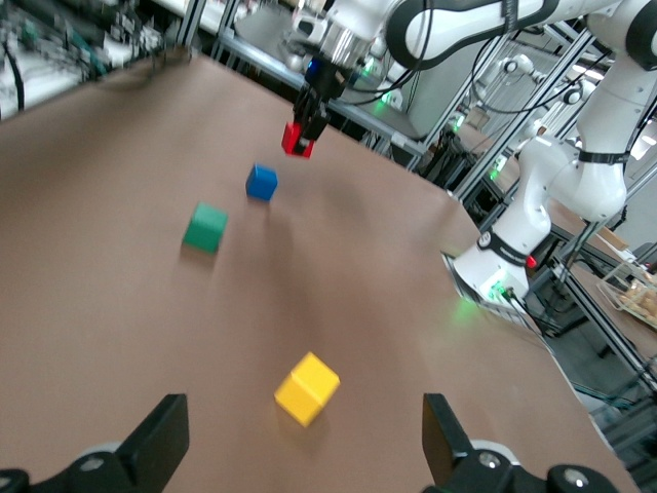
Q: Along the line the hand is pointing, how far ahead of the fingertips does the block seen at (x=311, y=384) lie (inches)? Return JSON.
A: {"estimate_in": 11.0}
